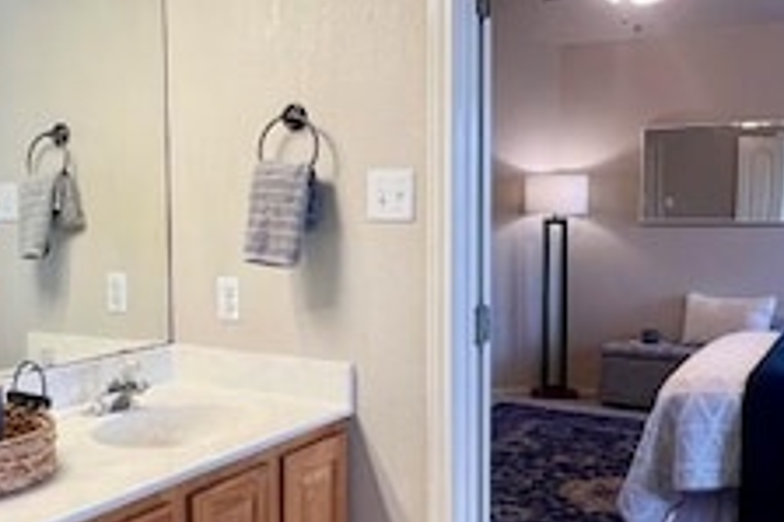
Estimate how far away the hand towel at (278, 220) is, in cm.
206.4
